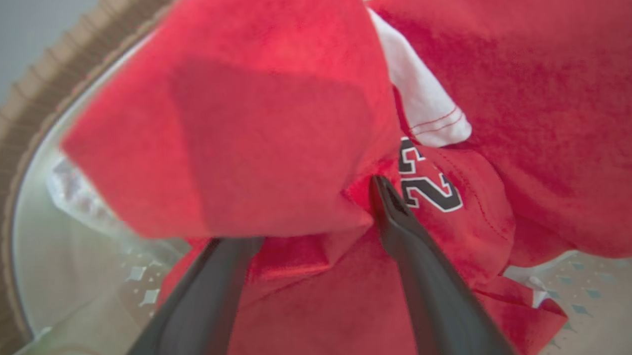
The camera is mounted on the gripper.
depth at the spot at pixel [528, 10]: 8 centimeters
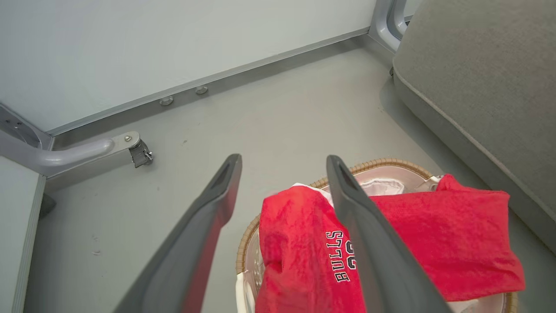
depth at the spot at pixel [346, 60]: 68 centimeters
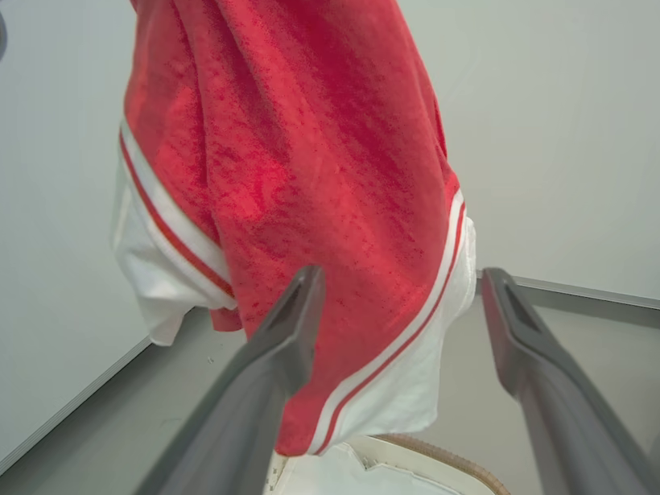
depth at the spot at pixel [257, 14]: 12 centimeters
